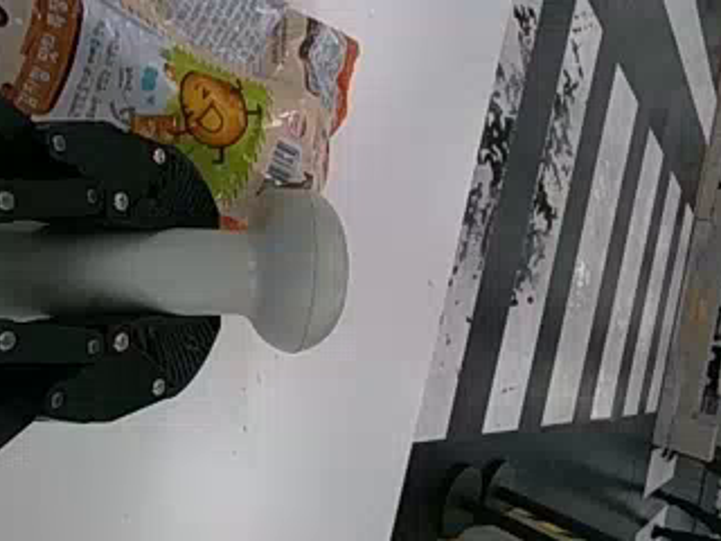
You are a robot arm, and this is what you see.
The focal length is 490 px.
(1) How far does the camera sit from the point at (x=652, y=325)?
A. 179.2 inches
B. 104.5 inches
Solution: A
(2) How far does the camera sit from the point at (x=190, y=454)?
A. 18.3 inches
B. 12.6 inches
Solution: B
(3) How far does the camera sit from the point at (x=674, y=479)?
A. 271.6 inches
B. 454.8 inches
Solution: A
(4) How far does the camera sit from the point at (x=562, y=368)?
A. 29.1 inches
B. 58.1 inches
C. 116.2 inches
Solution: C
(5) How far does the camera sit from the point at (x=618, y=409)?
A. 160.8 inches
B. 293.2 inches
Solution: A
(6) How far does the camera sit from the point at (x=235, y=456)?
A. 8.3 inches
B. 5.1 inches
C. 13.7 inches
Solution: C
